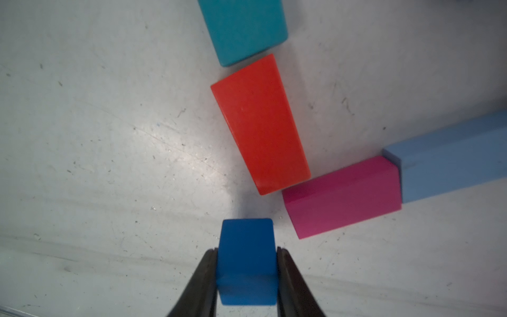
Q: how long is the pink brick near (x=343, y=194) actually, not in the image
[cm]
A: The longest measurement of the pink brick near (x=343, y=194) is around 5.8 centimetres.
